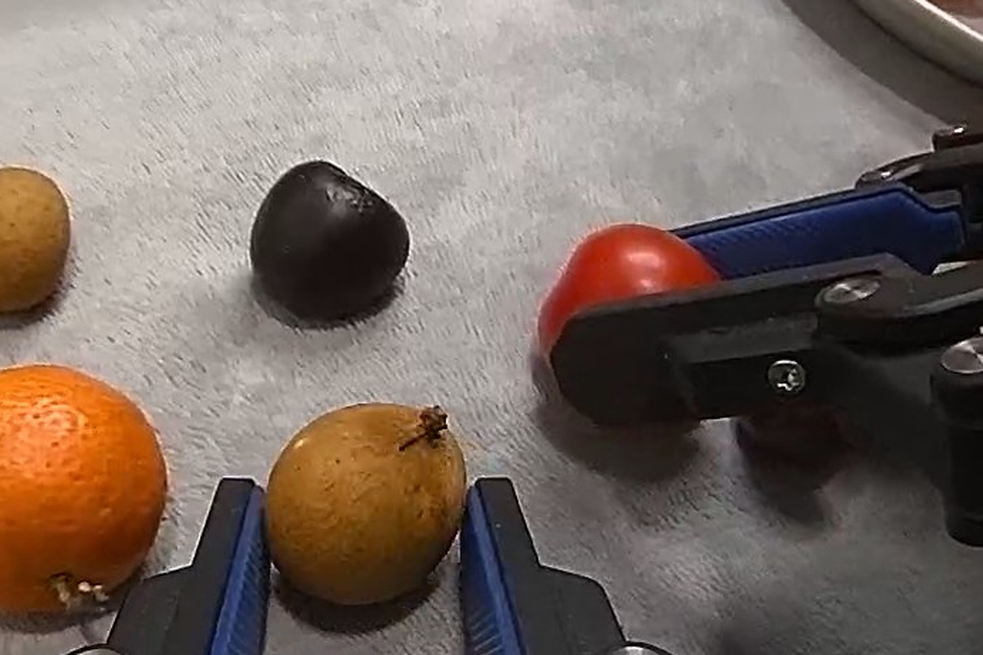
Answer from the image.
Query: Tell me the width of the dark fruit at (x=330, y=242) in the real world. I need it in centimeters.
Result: 2.7
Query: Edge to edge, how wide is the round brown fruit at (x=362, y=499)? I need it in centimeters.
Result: 2.6
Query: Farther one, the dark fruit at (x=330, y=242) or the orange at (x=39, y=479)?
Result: dark fruit
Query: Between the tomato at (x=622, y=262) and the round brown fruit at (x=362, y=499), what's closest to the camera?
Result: round brown fruit
